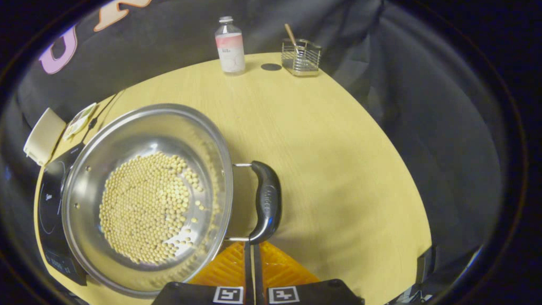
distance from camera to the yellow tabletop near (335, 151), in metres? About 0.267 m from the camera.
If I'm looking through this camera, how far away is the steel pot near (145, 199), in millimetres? 195 mm or so.
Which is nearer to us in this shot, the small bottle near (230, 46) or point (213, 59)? Going with the small bottle near (230, 46).
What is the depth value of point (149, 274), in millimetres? 120 mm.
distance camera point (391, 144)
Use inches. About 11.4 in.
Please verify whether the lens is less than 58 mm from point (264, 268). no
